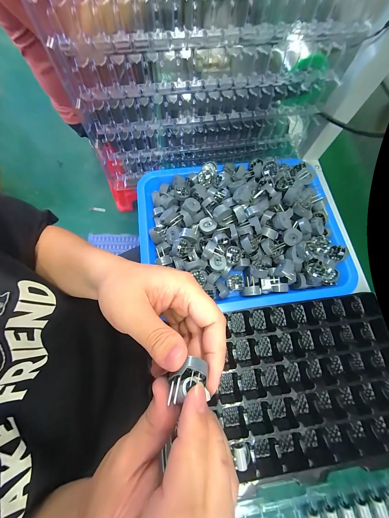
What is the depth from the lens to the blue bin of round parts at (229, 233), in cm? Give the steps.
Edge pixels: (139, 244), (350, 244)
Physical size across the line of sight ≈ 34.3 cm
Size in pixels = 350 − 139 = 211 px
Focal length ≈ 190 px
Distance = focal length × physical size / size in pixels = 190 × 34.3 / 211 = 30.9 cm
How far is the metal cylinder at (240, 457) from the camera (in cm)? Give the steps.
Edge pixels: (239, 446), (242, 472)
Physical size across the line of sight ≈ 3.1 cm
Size in pixels = √((242 − 239)² + (472 − 446)²) = 26 px
Distance = focal length × physical size / size in pixels = 190 × 3.1 / 26 = 22.7 cm
